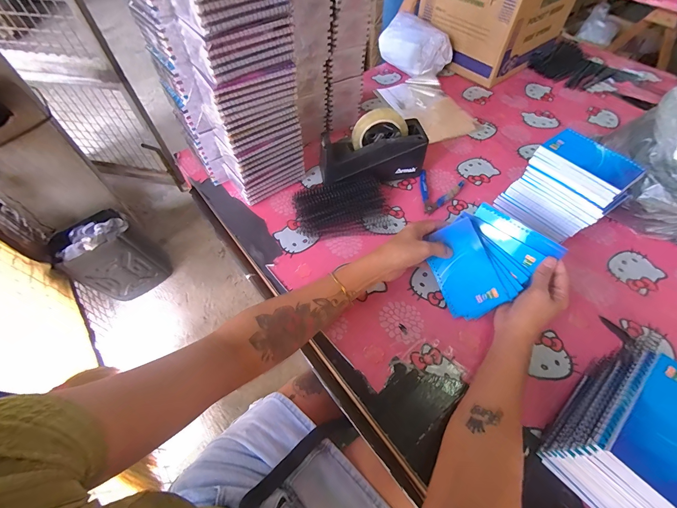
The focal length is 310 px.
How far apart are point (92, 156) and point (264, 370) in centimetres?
239.4

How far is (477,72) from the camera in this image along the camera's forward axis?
0.848 m

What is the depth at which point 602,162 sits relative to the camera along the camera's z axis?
19.10 inches

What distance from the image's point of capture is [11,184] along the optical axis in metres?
1.150

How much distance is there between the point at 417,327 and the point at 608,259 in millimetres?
365

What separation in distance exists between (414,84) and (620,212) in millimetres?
589

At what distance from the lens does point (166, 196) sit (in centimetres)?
192.2

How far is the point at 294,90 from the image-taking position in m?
0.491

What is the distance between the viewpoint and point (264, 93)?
47.1 cm

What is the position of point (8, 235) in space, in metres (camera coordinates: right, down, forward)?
(-1.175, -0.064, 1.101)

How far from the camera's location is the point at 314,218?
0.562 meters

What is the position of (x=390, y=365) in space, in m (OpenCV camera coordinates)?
(0.073, 0.156, 0.433)

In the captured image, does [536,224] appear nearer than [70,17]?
Yes

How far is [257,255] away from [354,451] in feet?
1.205

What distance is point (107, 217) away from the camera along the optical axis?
4.254 ft

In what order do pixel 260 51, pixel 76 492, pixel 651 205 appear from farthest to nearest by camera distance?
pixel 651 205
pixel 260 51
pixel 76 492

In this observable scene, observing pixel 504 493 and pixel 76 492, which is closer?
pixel 76 492

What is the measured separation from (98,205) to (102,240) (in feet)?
0.996

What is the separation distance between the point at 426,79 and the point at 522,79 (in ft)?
0.898

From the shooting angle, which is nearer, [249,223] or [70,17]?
[249,223]

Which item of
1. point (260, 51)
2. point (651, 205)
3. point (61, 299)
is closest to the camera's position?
point (260, 51)

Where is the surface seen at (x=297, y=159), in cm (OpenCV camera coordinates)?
(-8.0, -18.6, 60.6)

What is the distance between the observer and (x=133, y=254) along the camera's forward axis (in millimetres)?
1323
